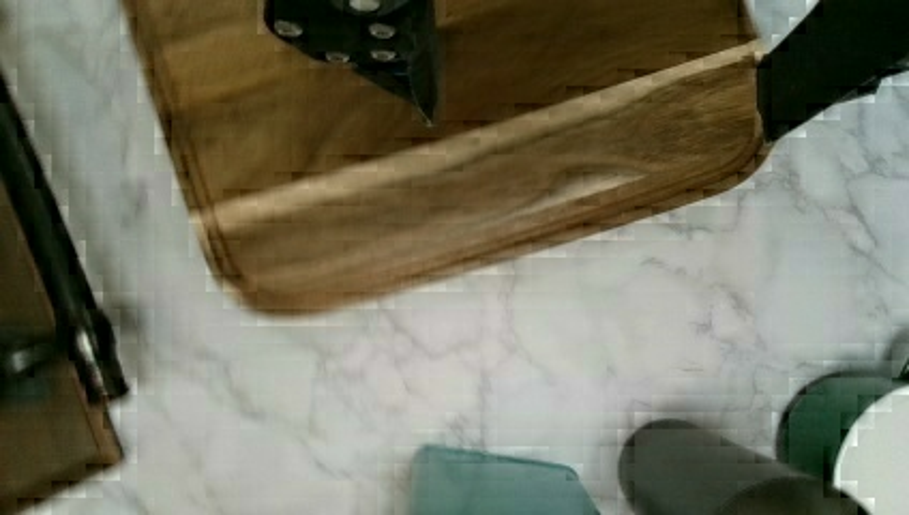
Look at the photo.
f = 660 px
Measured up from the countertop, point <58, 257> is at 79 mm.
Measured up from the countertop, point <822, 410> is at 27 mm.
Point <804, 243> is 0 mm above the countertop.
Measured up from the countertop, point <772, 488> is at 148 mm.
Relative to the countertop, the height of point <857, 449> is 59 mm.
